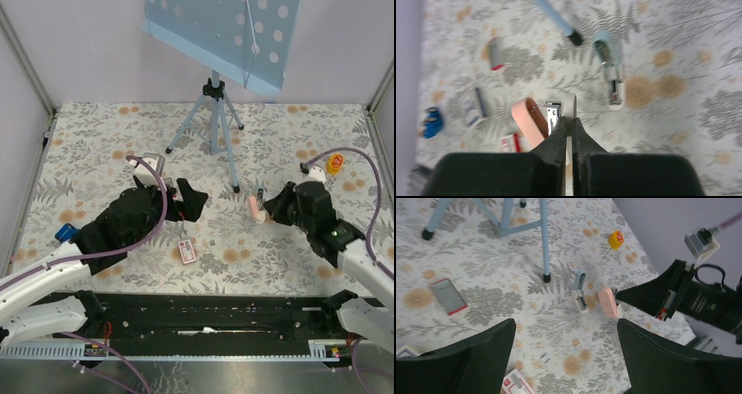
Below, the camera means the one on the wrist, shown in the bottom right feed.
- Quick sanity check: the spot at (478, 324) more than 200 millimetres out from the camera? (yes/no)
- Yes
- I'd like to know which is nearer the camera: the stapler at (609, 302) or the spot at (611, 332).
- I'd say the stapler at (609, 302).
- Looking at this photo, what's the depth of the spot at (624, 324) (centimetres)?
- Depth: 13.0 centimetres.
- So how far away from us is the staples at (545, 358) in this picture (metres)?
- Roughly 0.371 metres.
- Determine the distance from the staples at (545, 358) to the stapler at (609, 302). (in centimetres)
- My estimate is 18.0 centimetres.
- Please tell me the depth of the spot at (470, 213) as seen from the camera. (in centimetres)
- 44.0 centimetres, roughly.
